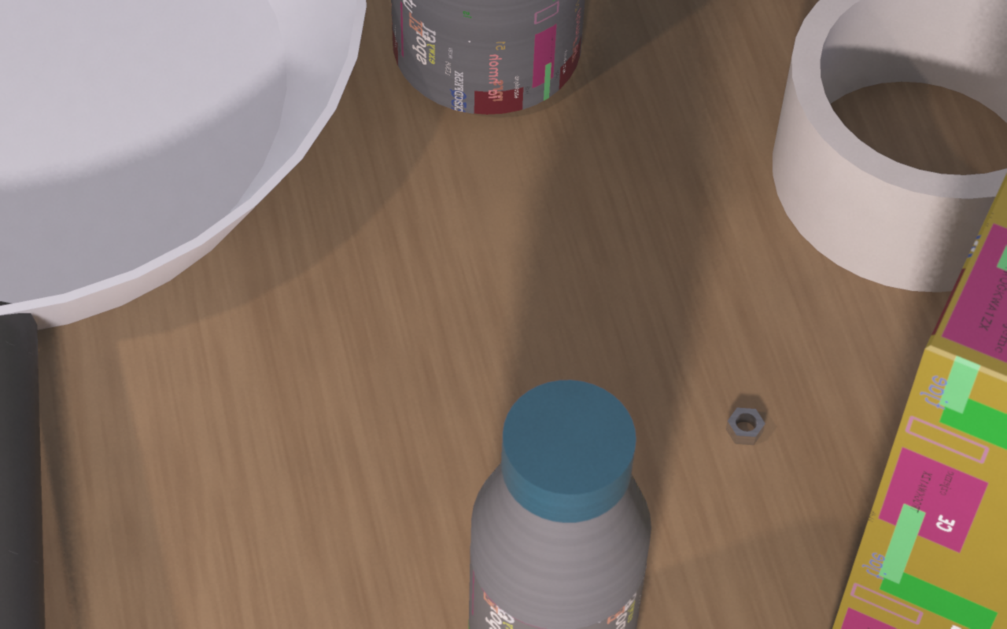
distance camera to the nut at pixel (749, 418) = 655 millimetres
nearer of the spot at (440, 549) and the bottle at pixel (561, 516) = the bottle at pixel (561, 516)
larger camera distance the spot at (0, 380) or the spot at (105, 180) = the spot at (105, 180)
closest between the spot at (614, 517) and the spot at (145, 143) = the spot at (614, 517)
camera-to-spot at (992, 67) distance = 712 millimetres
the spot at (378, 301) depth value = 678 millimetres
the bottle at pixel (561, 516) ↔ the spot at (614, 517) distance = 17 millimetres
